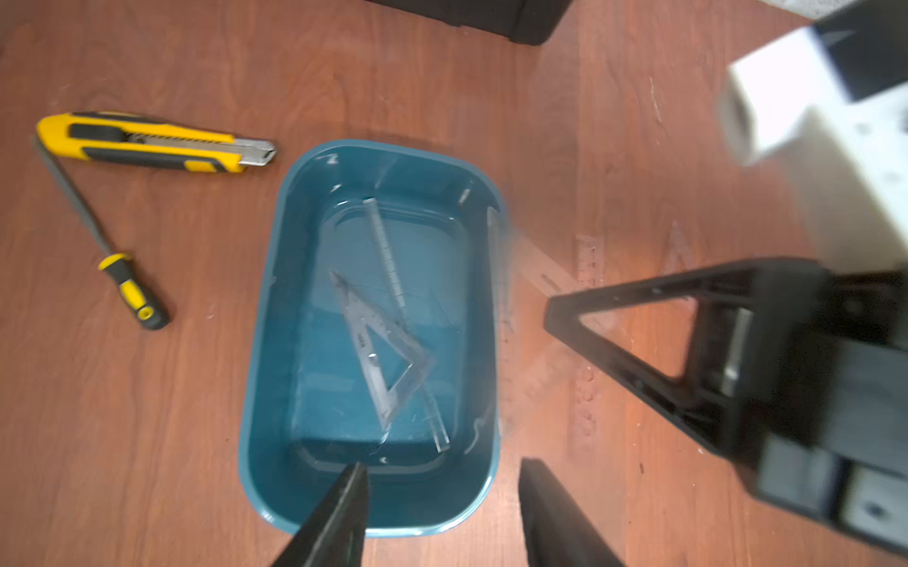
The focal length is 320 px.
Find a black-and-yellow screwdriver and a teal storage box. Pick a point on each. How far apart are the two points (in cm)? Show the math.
Black-and-yellow screwdriver: at (129, 289), depth ≈ 23.6 cm
Teal storage box: at (265, 344), depth ≈ 20.8 cm
Offset across the image ≈ 12.3 cm
Depth offset = 23.6 − 20.8 = 2.8 cm
Distance = √(offset across the image² + depth offset²) = √(12.3² + 2.8²) = 12.6 cm
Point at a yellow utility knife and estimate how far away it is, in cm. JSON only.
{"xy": [147, 144], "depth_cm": 25.3}
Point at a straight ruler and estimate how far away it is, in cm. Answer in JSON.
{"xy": [388, 254], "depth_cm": 28.7}
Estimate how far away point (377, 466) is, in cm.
26.2
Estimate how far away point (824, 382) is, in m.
0.084
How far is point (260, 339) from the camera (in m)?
0.201
